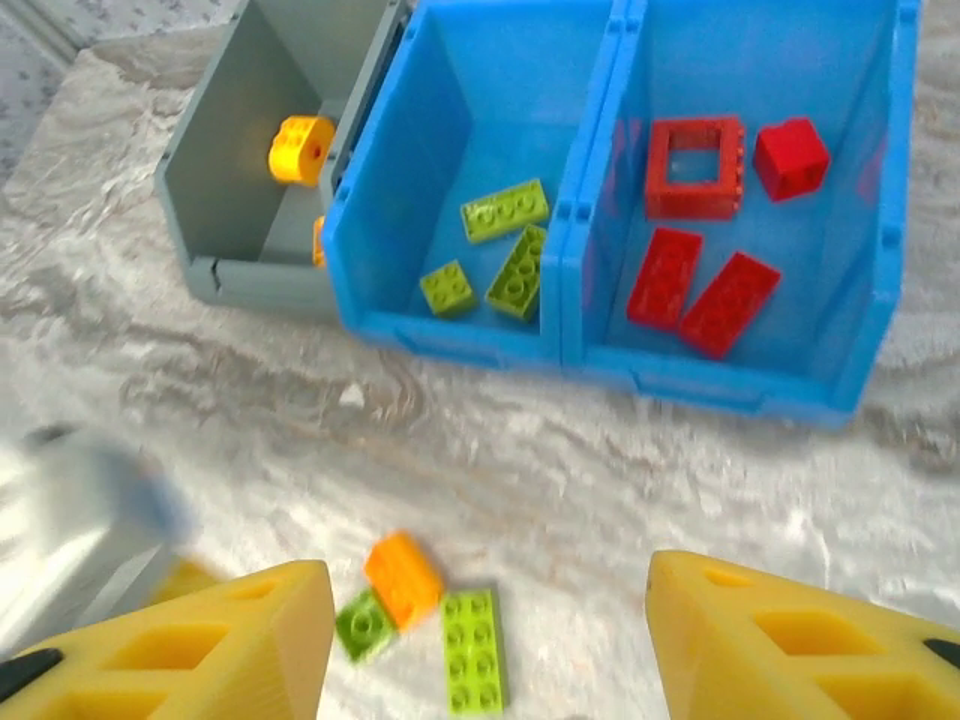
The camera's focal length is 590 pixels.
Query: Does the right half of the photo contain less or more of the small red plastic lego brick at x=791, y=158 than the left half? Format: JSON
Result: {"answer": "more"}
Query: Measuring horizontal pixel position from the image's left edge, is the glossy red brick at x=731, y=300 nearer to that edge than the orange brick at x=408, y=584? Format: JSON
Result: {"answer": "no"}
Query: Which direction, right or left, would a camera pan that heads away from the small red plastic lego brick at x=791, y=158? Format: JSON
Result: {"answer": "left"}
